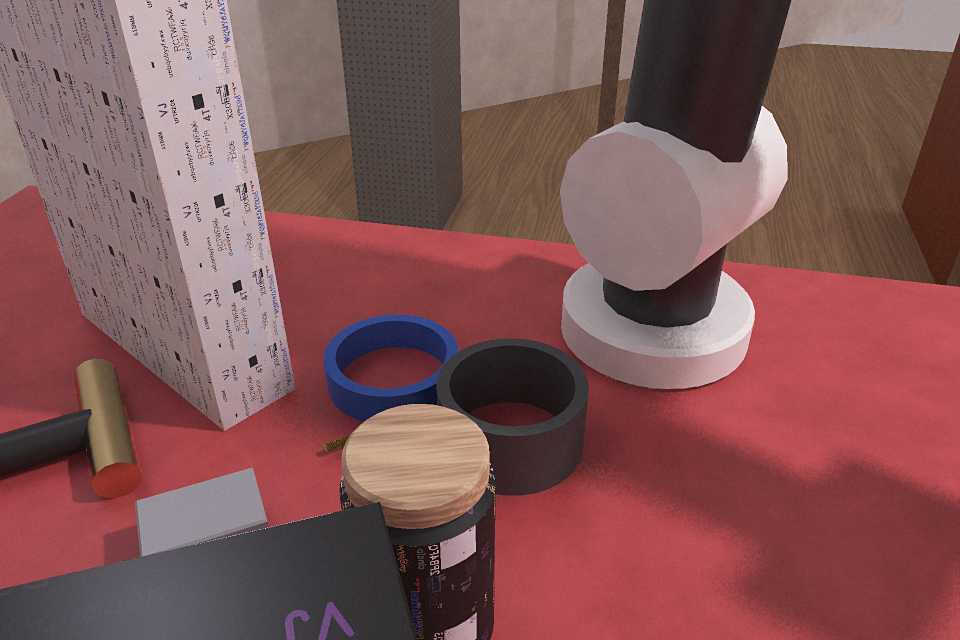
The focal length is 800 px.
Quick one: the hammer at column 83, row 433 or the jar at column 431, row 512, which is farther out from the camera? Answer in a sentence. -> In terms of distance to the camera, between the jar at column 431, row 512 and the hammer at column 83, row 433 the larger belongs to the hammer.
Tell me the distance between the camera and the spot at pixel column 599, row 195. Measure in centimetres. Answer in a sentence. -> In this image, the depth of the spot at pixel column 599, row 195 is roughly 50.7 cm.
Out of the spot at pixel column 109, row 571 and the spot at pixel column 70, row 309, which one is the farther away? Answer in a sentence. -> Measured from the camera, the farther of the spot at pixel column 109, row 571 and the spot at pixel column 70, row 309 is the spot at pixel column 70, row 309.
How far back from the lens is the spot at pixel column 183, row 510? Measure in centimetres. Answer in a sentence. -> By my estimate, the spot at pixel column 183, row 510 is 42.3 cm from the camera.
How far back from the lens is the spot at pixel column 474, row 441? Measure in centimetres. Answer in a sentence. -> The spot at pixel column 474, row 441 lies at roughly 33.3 cm from the camera.
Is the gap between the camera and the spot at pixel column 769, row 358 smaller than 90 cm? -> yep
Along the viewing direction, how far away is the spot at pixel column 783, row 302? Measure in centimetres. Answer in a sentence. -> The depth of the spot at pixel column 783, row 302 is 63.8 cm.
